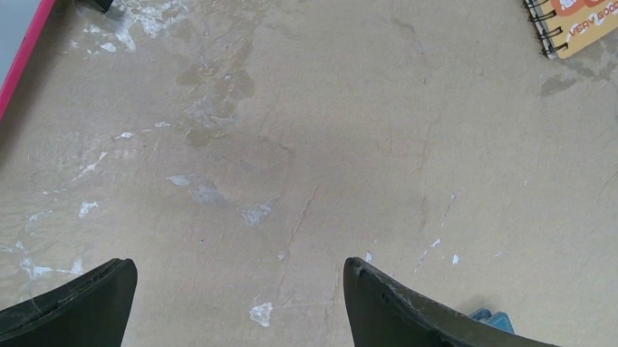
The axial distance from the jaws to the orange notebook is 0.205 metres.
Relative to the gripper, the orange notebook is on the right.
